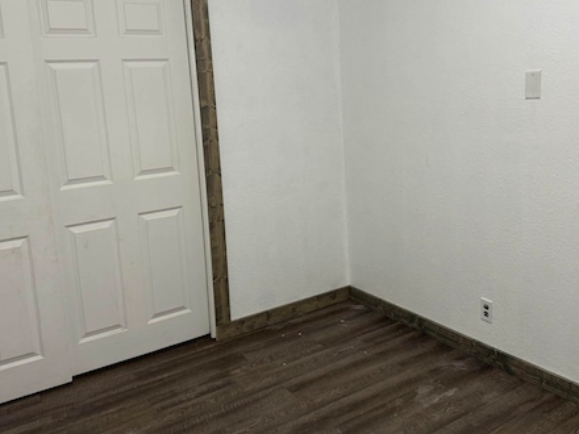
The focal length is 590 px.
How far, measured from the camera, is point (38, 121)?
282 centimetres

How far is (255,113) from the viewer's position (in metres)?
3.38

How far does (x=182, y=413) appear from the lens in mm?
2763

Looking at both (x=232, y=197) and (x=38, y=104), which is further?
(x=232, y=197)

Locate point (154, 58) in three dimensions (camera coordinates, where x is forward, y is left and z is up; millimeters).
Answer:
(3079, 699, 828)

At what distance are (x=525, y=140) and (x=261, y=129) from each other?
151 cm

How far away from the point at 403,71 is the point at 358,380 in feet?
5.39

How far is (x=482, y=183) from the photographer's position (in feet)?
9.18

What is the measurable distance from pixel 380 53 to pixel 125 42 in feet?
4.53

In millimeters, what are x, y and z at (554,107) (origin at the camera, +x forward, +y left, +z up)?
(2394, -1134, 468)

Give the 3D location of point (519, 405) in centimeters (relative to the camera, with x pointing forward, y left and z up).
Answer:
(256, -101, -83)

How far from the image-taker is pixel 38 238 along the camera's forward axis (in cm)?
291

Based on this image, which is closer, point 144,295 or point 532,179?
point 532,179

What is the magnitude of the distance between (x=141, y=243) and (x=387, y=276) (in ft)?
4.76

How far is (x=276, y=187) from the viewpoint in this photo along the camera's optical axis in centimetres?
353

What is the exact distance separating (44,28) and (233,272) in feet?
5.28

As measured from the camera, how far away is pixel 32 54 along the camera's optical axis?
275cm

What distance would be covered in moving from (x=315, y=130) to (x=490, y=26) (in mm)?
1312

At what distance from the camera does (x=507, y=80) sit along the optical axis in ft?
8.45

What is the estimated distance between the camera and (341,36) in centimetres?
357
